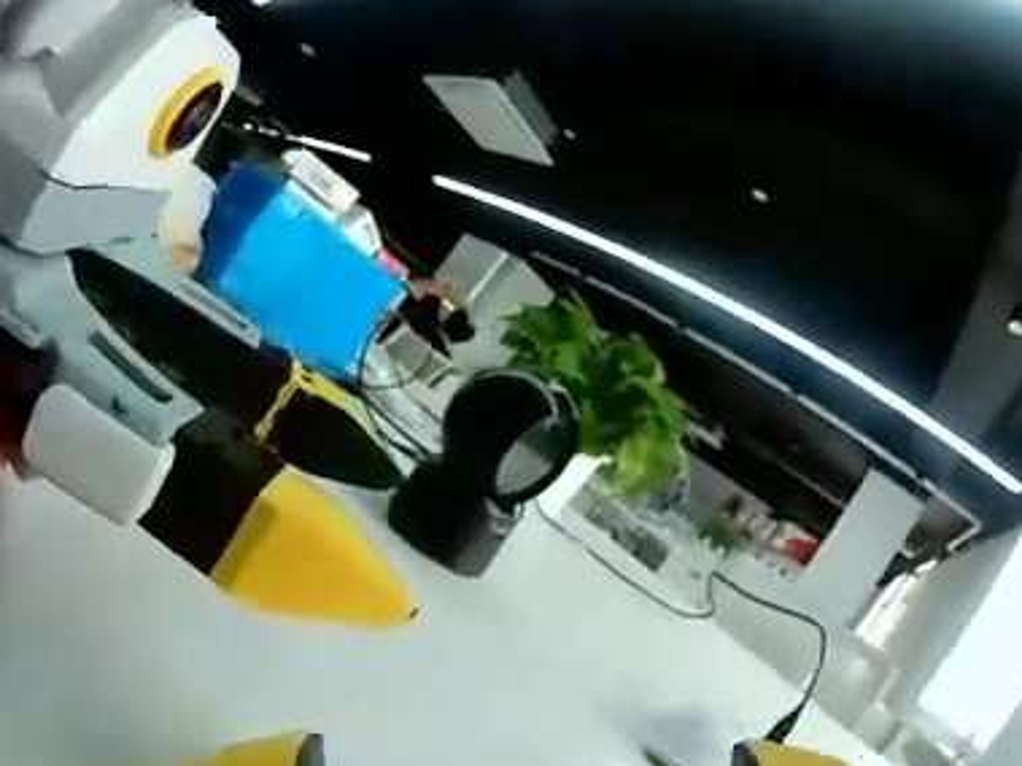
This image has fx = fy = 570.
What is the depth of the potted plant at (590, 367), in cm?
91.8
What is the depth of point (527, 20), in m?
2.602
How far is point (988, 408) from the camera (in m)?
2.889
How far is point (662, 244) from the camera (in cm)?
413.5
